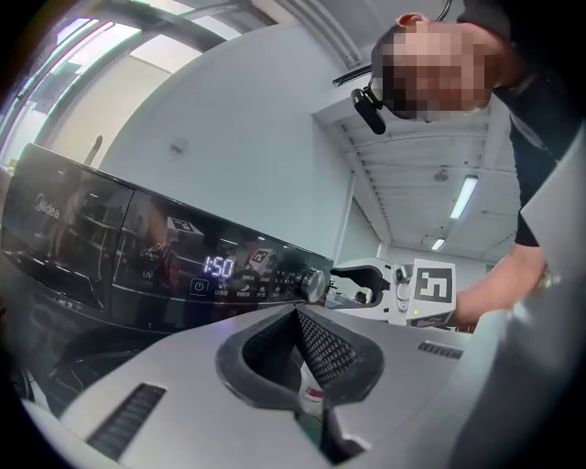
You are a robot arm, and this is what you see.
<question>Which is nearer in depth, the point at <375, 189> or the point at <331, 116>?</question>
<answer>the point at <331, 116></answer>
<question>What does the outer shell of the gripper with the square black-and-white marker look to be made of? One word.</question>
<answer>Plastic</answer>
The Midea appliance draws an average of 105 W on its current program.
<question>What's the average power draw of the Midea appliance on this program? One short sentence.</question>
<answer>It draws an average of 105 W.</answer>
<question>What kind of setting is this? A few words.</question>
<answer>Indoor room with white walls</answer>
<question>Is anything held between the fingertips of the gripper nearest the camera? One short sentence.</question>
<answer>No, nothing can be seen held between its fingertips.</answer>
